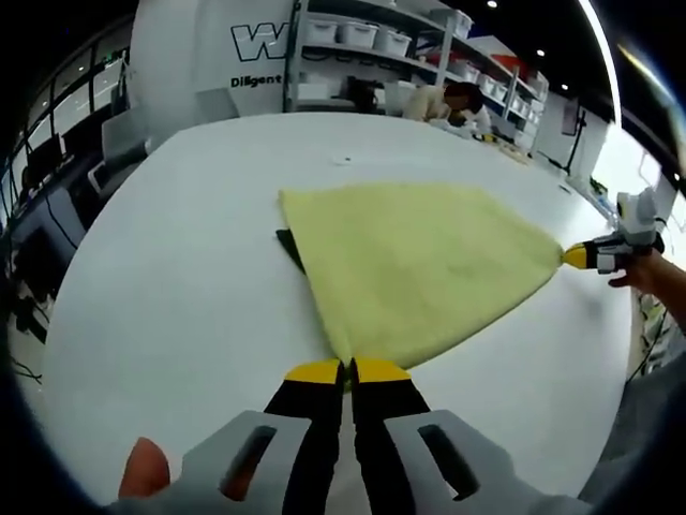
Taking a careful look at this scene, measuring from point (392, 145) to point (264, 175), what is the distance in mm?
335

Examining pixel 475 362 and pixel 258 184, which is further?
pixel 258 184

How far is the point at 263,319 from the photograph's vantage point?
0.487 ft

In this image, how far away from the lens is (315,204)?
0.806 feet

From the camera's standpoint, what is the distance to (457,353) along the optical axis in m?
0.14

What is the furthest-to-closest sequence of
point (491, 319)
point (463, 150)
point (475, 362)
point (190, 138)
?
1. point (463, 150)
2. point (190, 138)
3. point (491, 319)
4. point (475, 362)

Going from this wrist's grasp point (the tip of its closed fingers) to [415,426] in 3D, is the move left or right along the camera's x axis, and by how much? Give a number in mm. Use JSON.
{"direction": "right", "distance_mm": 23}

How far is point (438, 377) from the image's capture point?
129 millimetres

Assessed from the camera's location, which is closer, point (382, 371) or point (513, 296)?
point (382, 371)

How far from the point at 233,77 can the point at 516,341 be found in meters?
2.65

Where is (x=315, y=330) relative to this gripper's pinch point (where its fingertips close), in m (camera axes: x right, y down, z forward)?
(-0.020, -0.001, 0.023)

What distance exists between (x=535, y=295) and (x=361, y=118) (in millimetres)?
822

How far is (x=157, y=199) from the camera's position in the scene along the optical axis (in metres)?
0.25

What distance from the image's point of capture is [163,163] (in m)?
0.35

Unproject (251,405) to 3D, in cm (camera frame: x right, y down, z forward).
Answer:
(-5.7, 8.7, 10.4)

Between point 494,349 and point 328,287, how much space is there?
14.4 cm

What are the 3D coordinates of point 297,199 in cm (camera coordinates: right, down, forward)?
(-5.9, -6.8, 25.5)

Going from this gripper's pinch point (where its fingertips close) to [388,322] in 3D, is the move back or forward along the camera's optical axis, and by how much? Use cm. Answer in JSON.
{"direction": "forward", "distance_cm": 2.2}

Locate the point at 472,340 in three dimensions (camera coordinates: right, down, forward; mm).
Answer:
(96, 64, 149)

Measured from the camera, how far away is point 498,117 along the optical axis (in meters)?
2.10

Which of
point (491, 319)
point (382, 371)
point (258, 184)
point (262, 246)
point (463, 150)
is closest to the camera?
point (382, 371)

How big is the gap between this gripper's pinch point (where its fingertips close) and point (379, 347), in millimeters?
24

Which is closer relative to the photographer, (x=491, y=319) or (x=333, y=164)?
(x=491, y=319)

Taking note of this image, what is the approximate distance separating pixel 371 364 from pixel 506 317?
15.0cm

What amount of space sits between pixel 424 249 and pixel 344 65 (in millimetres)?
2682

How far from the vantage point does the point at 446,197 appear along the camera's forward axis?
304mm

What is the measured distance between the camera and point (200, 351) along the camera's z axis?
121 millimetres
